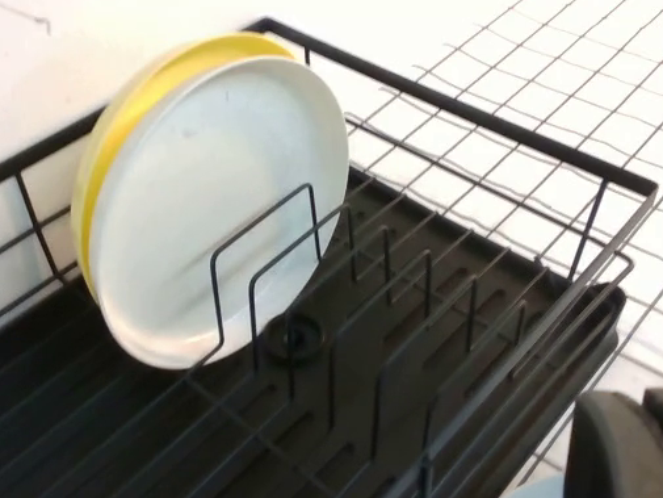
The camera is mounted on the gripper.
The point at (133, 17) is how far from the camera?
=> roughly 49.8 centimeters
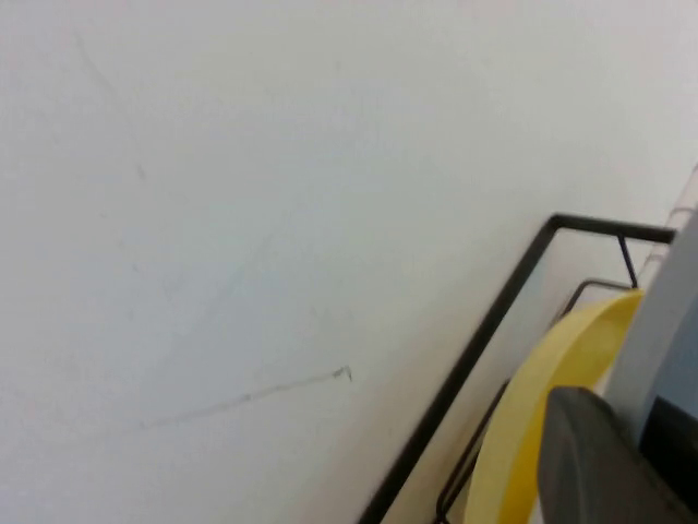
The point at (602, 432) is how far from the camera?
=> roughly 9.5 centimeters
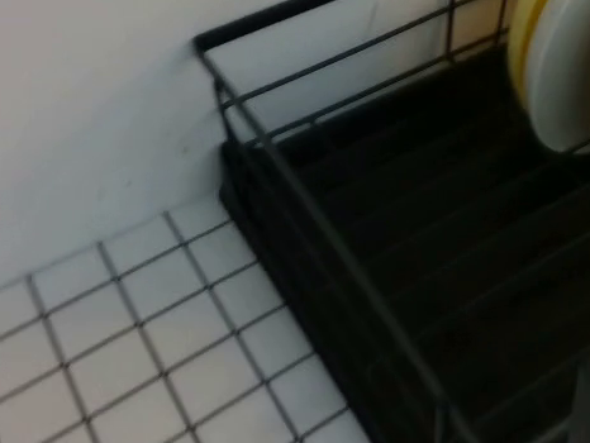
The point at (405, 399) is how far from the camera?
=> roughly 41.8 centimeters
